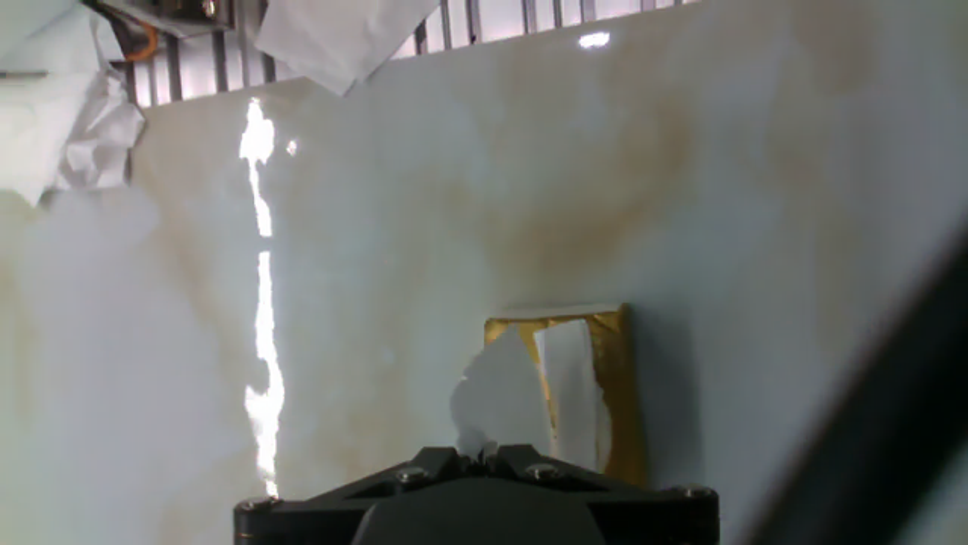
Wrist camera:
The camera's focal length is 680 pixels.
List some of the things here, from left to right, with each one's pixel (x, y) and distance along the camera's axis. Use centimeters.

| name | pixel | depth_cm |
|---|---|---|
| crumpled white paper | [74, 126] | 52.4 |
| metal grate | [227, 61] | 52.3 |
| crumpled white paper | [338, 44] | 49.9 |

